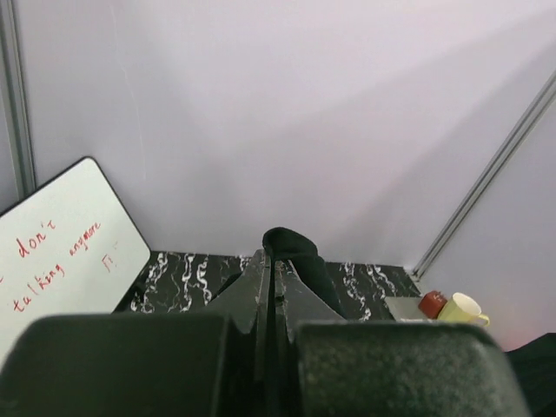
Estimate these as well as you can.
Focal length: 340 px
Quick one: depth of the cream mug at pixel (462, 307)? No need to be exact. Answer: 0.94 metres.
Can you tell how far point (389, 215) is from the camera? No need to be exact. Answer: 1.05 metres.
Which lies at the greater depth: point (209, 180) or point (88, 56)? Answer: Point (209, 180).
